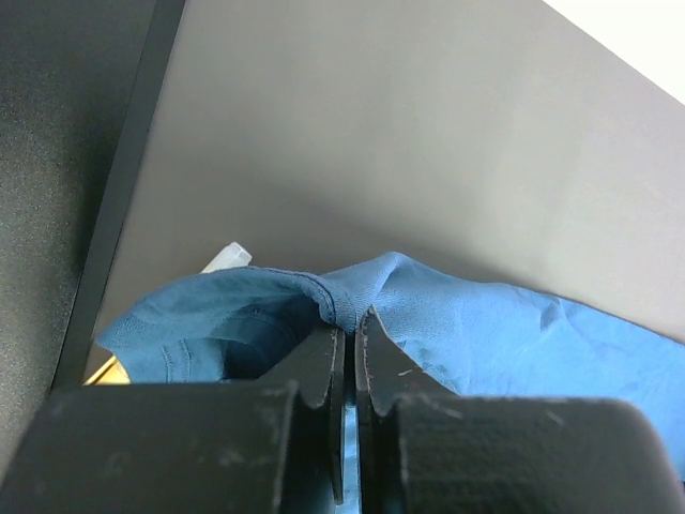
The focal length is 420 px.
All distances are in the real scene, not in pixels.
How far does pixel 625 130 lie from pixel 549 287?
0.13m

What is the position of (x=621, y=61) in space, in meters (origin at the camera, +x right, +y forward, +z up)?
(0.199, 0.301, 0.143)

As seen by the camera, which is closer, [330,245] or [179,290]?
[179,290]

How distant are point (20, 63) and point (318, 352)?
16.8cm

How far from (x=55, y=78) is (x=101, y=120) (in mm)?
21

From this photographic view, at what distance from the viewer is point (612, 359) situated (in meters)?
0.36

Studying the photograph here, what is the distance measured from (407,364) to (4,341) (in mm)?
186

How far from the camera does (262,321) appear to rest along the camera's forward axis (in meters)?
0.15

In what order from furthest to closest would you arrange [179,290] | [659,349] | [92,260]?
[659,349]
[92,260]
[179,290]

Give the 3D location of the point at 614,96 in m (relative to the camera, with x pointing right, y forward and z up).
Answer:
(0.197, 0.305, 0.119)

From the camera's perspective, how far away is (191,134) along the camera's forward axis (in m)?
0.19

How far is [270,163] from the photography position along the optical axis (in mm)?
212

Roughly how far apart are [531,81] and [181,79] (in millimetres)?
214

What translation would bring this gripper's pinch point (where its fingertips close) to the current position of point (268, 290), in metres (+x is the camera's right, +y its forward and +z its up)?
(-0.028, -0.005, 0.008)

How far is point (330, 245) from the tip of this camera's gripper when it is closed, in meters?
0.09

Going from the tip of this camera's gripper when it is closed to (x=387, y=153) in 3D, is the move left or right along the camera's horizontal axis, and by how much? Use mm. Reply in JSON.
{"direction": "right", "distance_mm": 22}

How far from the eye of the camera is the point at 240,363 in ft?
0.51

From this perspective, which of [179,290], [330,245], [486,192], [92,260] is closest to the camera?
[179,290]

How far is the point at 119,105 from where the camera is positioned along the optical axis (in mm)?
179

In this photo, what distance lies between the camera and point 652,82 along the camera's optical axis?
0.32m

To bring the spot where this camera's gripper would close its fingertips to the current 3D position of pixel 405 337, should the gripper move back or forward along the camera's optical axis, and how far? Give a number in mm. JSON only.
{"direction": "forward", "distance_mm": 53}

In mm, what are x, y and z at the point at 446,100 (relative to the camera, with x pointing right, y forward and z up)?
(59, 247, 93)

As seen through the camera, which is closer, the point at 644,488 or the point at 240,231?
the point at 644,488

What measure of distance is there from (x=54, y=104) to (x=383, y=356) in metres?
0.17

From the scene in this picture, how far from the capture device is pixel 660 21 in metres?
0.26

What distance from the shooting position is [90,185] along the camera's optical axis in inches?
7.12
